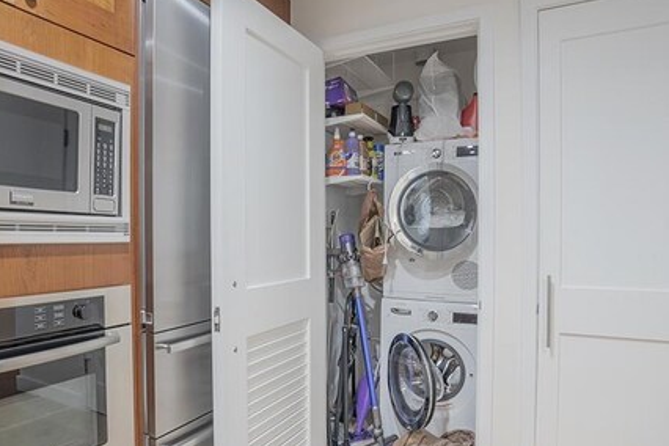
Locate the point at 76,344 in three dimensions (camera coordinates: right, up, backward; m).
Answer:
(-0.69, -0.32, -1.20)

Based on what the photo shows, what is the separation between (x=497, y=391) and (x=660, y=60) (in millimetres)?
1390

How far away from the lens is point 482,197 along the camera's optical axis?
208 centimetres

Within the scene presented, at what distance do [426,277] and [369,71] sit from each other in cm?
133

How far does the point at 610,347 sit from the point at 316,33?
1.89m

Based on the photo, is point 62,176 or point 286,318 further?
point 286,318

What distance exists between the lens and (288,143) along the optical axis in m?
2.07

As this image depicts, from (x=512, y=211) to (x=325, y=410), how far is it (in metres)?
1.32

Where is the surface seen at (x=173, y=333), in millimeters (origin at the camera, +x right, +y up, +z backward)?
(-579, -398, -1653)

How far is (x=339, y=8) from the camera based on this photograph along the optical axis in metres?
2.37

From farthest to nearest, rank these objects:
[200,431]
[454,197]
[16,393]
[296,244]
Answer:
[454,197] → [296,244] → [200,431] → [16,393]

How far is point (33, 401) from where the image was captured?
44.9 inches

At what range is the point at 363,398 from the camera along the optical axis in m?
2.86

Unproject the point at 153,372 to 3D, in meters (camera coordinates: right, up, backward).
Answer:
(-0.63, -0.52, -1.57)

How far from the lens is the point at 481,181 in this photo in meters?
2.08

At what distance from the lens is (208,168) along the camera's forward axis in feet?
6.10

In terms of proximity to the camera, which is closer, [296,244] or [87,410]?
[87,410]

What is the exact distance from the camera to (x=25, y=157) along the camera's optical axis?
1.15 metres

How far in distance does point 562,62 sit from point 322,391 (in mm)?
1773

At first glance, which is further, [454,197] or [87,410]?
[454,197]

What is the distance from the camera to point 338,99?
2.69 metres

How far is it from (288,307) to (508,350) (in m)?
0.93

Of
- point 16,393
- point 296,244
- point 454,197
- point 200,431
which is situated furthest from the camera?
point 454,197
